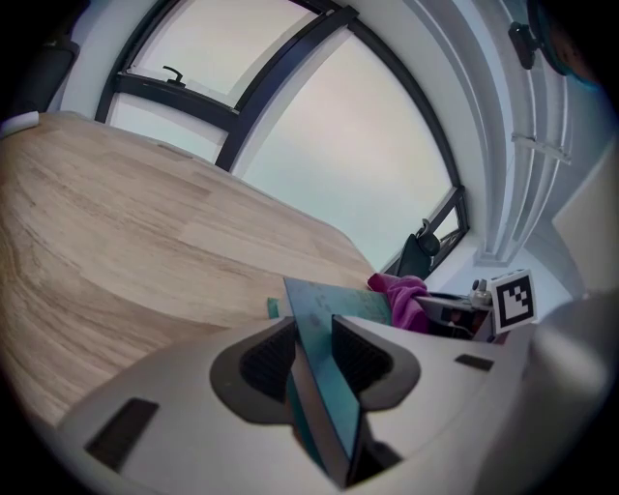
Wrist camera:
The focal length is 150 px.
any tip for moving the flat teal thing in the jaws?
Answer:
Keep a steady grip on it and move slowly so it doesn't twist or slip out.
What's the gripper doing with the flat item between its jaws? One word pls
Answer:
Holding
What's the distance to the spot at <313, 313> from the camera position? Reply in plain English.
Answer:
The depth is 122 millimeters.
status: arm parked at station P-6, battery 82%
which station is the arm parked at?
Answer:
The arm is parked at station P-6.
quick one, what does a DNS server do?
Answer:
It translates domain names into IP addresses so computers can find each other.
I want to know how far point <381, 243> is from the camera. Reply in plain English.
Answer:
Point <381, 243> sits about 1204 millimeters away.
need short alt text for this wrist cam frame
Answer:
Gripper holding a flat teal object by a wooden table
